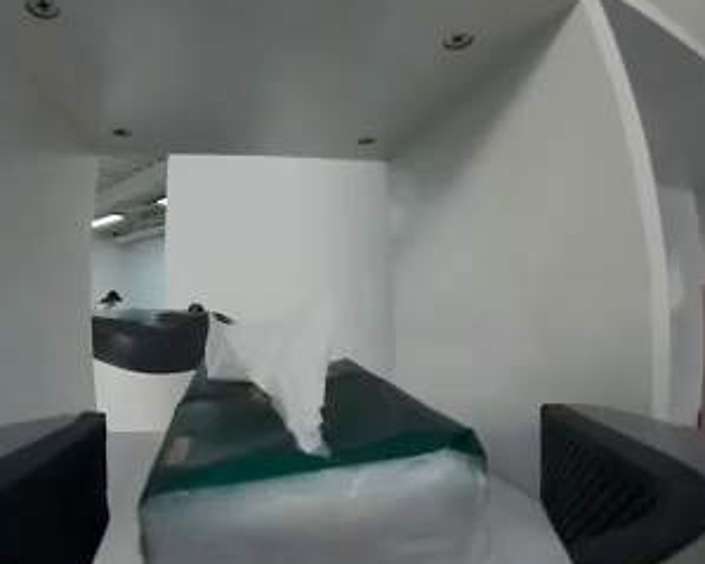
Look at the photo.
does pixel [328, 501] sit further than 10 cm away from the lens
no
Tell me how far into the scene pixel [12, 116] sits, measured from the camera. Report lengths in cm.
12.1 cm
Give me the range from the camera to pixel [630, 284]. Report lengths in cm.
11.7 cm
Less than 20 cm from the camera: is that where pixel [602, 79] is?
yes
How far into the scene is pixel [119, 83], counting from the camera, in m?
0.150 m
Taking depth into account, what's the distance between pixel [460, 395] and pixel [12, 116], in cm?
30.0 cm
